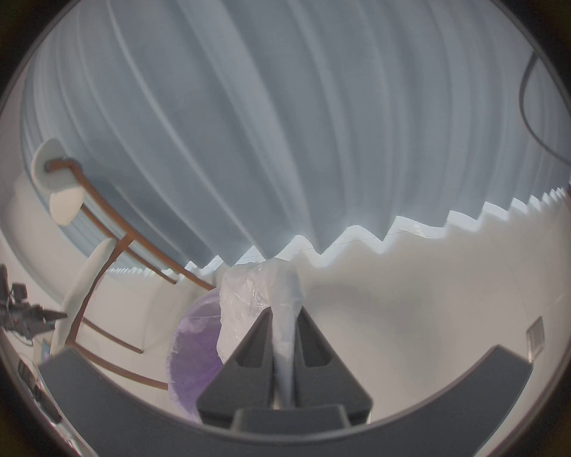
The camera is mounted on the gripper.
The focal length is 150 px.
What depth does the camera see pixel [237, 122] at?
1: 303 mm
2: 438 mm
1
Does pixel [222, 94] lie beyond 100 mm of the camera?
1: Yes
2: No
1
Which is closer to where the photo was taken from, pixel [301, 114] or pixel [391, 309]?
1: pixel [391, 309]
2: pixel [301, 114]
2
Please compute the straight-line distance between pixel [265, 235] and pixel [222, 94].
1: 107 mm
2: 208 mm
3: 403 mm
3
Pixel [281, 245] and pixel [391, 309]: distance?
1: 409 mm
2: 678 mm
1
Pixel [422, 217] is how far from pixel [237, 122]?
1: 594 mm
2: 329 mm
1
